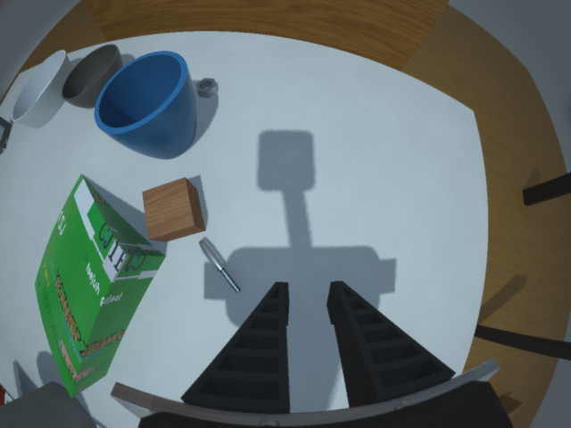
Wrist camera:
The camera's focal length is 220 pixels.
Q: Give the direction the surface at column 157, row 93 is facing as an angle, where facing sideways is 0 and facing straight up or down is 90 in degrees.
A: 11°
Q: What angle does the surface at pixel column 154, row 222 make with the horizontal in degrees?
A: 0°
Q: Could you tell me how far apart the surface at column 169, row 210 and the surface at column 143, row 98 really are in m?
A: 0.092 metres
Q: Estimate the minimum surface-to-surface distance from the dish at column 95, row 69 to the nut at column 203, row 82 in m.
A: 0.094 metres
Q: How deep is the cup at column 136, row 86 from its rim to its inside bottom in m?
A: 0.059 metres
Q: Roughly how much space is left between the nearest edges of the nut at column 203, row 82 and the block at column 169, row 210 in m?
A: 0.081 metres
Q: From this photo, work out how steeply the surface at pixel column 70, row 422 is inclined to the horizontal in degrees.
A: 90°
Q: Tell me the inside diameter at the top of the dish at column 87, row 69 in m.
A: 0.073 metres
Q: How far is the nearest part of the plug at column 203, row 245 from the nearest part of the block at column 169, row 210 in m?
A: 0.006 metres
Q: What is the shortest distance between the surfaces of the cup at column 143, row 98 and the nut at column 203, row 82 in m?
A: 0.018 metres
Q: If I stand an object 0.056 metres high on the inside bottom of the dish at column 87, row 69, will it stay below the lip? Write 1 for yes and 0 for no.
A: 0
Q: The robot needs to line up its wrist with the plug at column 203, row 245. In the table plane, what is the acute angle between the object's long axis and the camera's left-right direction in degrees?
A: 51°
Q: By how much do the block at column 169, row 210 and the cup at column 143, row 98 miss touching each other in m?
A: 0.022 metres
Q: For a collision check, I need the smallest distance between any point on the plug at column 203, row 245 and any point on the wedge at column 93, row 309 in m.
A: 0.028 metres
